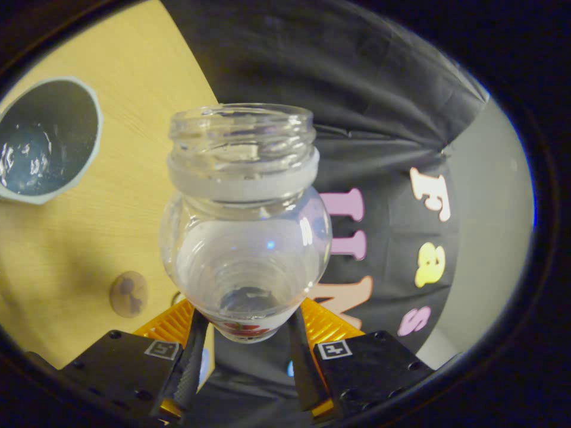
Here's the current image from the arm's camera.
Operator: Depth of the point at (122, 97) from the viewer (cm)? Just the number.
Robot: 16.0
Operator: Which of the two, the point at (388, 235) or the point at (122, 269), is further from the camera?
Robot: point at (388, 235)
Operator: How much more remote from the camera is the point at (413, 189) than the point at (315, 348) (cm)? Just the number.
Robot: 83.3
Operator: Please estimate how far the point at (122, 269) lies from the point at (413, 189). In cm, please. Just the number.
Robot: 120.8
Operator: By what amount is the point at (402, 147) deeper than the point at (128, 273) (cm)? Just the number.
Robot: 76.3
